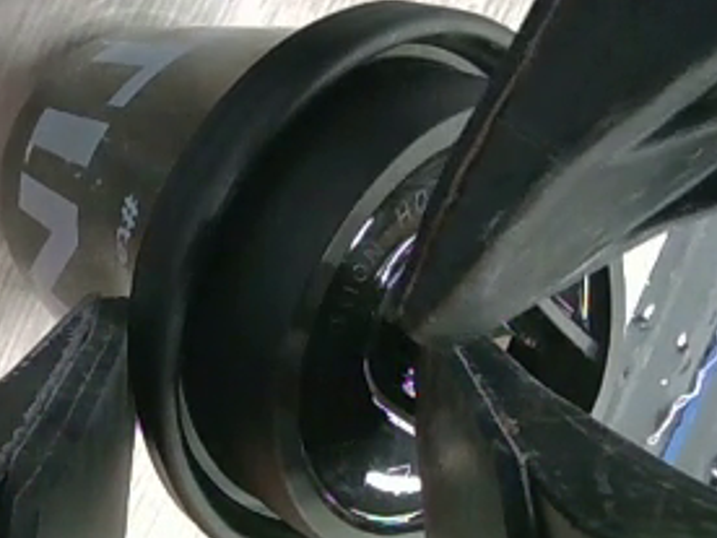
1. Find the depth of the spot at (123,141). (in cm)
That's 15.3 cm.
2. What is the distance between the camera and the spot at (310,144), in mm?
The depth is 129 mm.
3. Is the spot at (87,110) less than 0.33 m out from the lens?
yes
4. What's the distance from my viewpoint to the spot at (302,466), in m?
The camera is 0.134 m from the spot at (302,466).
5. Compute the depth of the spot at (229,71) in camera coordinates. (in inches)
Looks like 5.7 in.
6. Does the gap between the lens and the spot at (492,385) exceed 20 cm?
no
